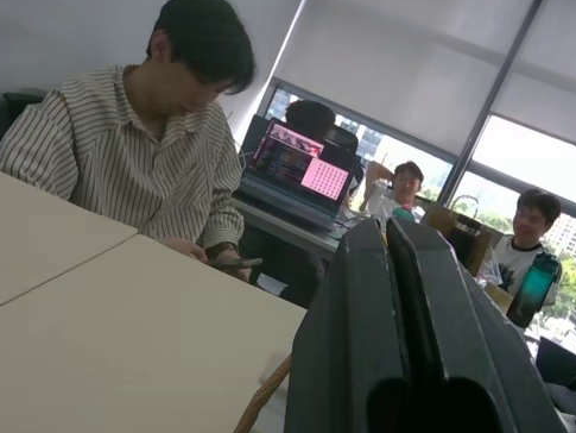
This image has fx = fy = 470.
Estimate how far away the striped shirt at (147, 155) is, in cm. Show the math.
Real size ≈ 46.2 cm
Opposite edges: (25, 111), (235, 188)
Size in pixels = √((235 − 25)² + (188 − 111)²) = 224 px
Distance from the camera = focal length × real size ÷ size in pixels = 470 × 46.2 ÷ 224 = 96.9 cm
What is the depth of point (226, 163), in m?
1.143
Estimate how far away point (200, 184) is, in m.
1.052
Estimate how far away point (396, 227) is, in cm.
8.6
